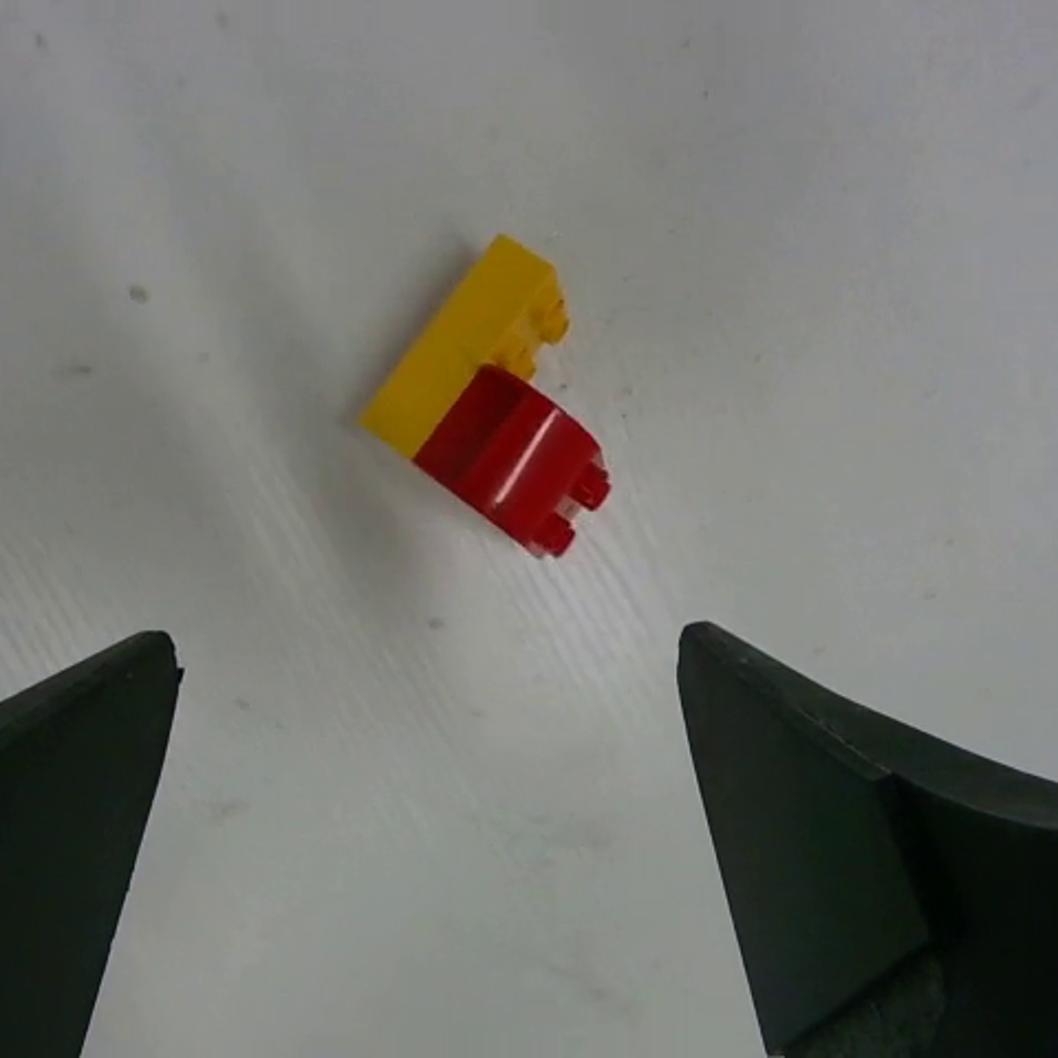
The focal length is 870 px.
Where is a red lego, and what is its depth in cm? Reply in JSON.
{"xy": [508, 450], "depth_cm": 21.0}
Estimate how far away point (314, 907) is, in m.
0.28
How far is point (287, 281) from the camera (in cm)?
24.8
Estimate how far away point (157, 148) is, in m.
0.24
